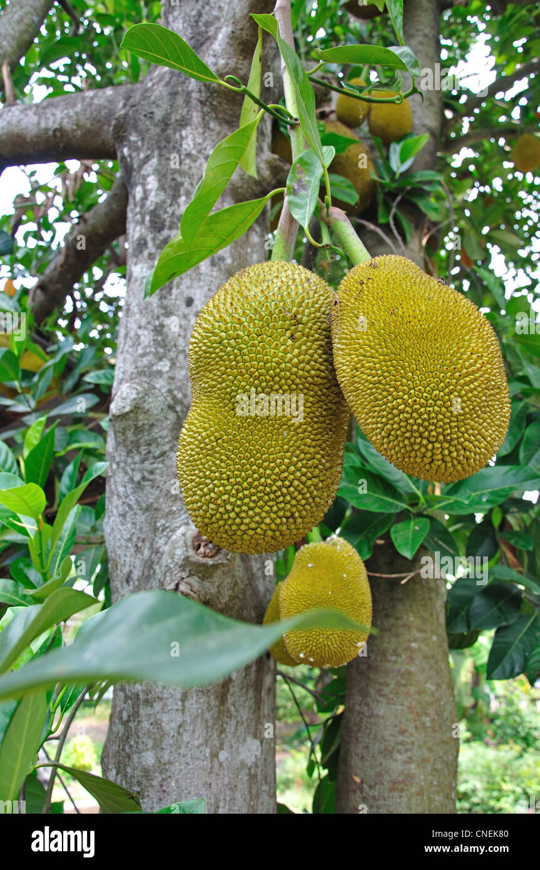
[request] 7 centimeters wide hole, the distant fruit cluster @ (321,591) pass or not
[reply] nope
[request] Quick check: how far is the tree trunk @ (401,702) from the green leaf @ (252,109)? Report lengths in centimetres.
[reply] 102.4 centimeters
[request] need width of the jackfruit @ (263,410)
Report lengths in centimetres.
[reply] 19.1 centimeters
